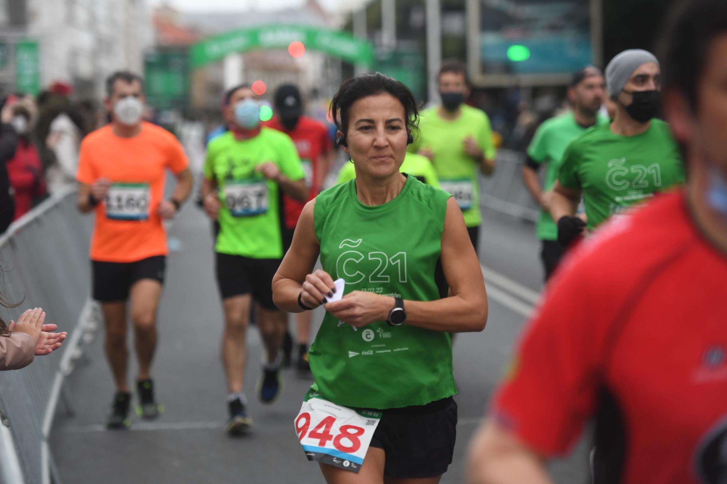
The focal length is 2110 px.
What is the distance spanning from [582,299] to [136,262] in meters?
10.0

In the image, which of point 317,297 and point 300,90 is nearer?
point 317,297

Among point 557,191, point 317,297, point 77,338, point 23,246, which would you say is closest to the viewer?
point 317,297

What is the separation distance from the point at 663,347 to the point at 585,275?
18cm

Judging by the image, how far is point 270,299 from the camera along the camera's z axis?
45.4 feet

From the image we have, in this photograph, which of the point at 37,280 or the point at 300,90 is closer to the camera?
the point at 37,280

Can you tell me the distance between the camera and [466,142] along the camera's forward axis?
15469 millimetres

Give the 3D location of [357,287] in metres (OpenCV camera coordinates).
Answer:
(-0.02, 0.14, 6.58)

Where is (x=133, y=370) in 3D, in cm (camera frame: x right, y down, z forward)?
(-176, 98, 1616)

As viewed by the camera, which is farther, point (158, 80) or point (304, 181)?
point (158, 80)

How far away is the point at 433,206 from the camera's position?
6687 millimetres

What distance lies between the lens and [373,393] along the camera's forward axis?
21.6 feet

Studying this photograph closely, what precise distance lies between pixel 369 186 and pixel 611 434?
3302 millimetres

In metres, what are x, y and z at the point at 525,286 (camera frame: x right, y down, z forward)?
(1.78, 0.49, 23.19)

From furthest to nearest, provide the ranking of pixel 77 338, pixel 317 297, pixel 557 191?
pixel 77 338 > pixel 557 191 > pixel 317 297

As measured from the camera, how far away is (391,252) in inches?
257

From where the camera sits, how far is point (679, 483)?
10.9ft

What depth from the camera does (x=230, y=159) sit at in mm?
13953

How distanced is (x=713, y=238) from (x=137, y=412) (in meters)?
10.7

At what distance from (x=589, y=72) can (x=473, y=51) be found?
54.0m

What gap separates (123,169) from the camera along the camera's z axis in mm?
13359

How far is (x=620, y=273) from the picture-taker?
10.7 ft

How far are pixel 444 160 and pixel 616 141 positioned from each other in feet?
20.2
